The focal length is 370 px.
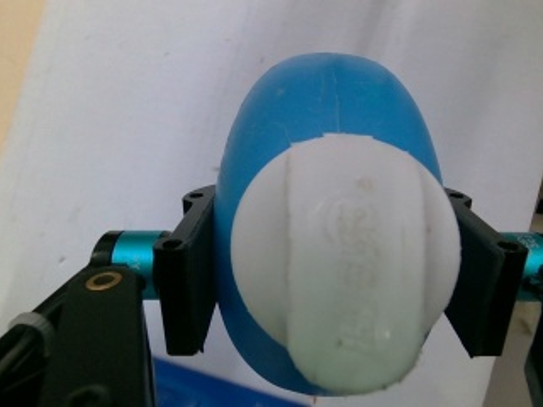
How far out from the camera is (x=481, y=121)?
32.7 cm

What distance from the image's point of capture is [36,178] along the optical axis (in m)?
0.374

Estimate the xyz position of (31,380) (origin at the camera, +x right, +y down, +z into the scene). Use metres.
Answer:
(-0.041, 0.031, 0.065)

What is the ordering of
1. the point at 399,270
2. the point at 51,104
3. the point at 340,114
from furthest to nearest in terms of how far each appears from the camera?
the point at 51,104, the point at 340,114, the point at 399,270

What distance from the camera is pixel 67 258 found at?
14.40 inches

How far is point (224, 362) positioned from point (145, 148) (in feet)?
0.709

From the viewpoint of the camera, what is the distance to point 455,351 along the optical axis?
0.320m

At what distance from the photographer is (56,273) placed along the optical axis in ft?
1.202

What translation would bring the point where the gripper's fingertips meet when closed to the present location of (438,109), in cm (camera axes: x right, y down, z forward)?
(13.9, -9.5, 21.9)

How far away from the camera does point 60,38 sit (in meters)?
0.378

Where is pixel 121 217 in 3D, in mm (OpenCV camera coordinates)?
(-144, 14, 361)

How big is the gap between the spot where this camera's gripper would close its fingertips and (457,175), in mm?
266

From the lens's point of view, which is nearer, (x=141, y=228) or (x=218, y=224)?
(x=218, y=224)

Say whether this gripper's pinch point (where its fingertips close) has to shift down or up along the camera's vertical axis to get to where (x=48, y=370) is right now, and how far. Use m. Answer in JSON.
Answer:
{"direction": "down", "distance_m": 0.016}

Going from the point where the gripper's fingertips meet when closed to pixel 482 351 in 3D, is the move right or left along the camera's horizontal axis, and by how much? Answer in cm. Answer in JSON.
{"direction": "right", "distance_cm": 3.3}

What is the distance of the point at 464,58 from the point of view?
13.06 inches

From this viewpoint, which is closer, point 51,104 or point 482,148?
point 482,148

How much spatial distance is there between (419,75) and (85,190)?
0.338m

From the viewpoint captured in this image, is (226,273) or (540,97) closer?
(226,273)

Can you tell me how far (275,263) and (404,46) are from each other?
1.116 feet

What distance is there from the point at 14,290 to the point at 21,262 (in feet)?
0.094

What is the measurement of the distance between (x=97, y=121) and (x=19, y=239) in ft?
0.458

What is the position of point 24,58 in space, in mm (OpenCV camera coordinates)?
(-261, -154, 402)

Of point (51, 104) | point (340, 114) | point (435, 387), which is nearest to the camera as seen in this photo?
point (340, 114)

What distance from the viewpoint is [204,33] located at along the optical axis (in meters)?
0.361

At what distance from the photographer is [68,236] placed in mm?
367

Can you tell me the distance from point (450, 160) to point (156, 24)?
311 mm
